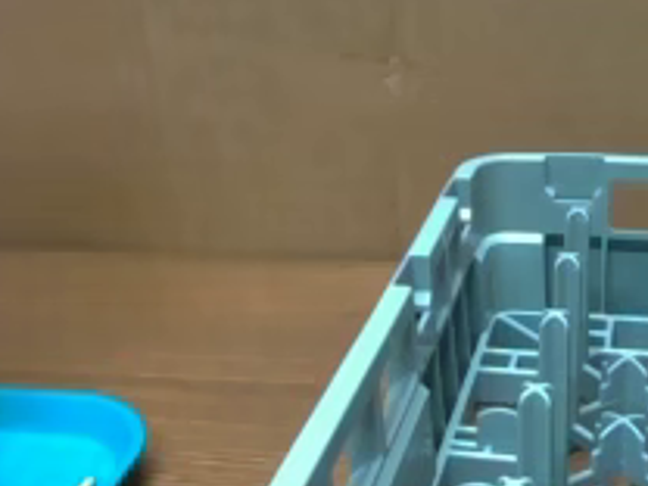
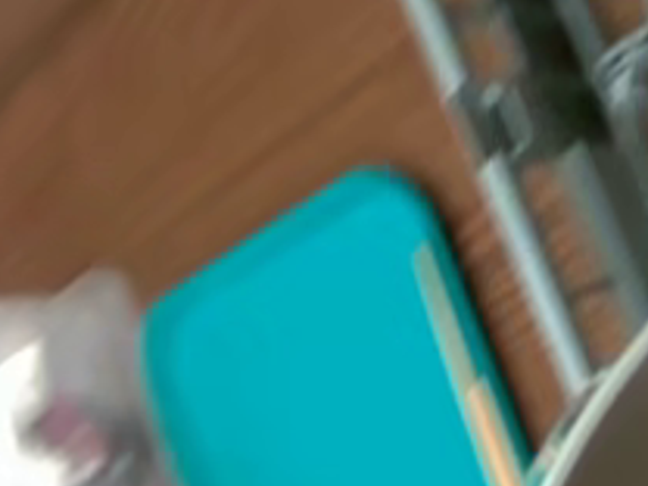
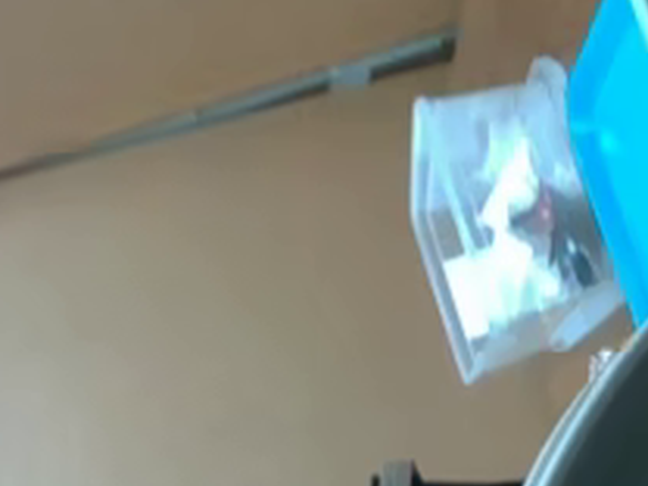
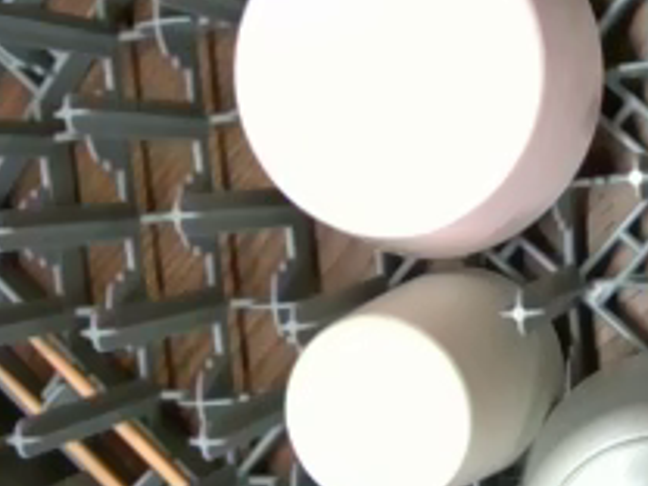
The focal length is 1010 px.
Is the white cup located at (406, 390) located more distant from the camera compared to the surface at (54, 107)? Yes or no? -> no
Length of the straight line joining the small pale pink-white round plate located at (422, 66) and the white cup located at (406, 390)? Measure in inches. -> 3.7 inches
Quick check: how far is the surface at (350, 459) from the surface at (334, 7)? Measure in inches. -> 5.3 inches
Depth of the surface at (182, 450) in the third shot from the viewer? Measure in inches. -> 46.0 inches
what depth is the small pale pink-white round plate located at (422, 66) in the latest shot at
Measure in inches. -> 11.8 inches
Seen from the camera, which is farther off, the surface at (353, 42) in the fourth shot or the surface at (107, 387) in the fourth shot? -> the surface at (107, 387) in the fourth shot
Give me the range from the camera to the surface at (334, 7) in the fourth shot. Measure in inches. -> 12.2 inches
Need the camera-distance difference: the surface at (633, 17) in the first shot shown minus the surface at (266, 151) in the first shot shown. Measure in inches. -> -3.6 inches
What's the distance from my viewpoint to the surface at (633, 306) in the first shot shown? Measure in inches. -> 19.5 inches
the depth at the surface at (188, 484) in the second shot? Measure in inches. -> 27.9 inches
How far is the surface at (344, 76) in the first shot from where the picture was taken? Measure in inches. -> 24.0 inches
